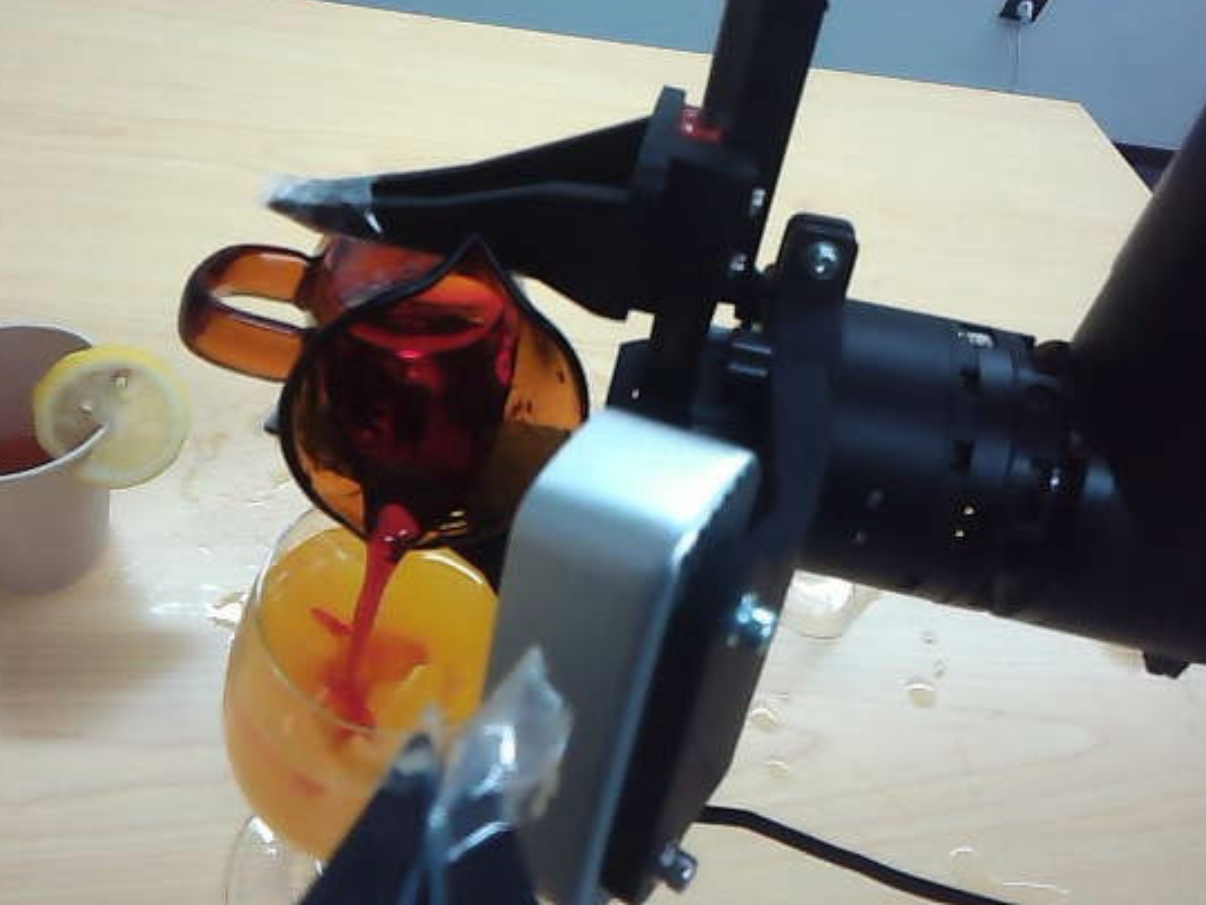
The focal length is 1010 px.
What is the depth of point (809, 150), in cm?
78.2
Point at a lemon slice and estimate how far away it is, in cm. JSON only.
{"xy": [126, 392], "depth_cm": 37.1}
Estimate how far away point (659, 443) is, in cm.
12.9
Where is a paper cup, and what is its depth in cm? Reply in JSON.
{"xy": [32, 526], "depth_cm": 37.4}
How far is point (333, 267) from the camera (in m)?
0.21
